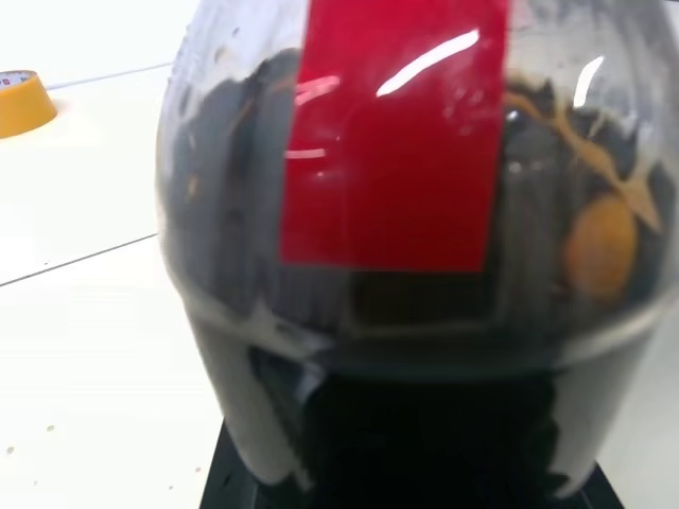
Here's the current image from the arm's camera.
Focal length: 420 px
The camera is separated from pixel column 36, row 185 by 33 centimetres.
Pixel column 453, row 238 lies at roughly 11 centimetres from the camera.
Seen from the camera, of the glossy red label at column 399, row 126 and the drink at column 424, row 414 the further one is the glossy red label.
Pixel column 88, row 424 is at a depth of 16 centimetres.
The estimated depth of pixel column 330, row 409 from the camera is 10 centimetres.
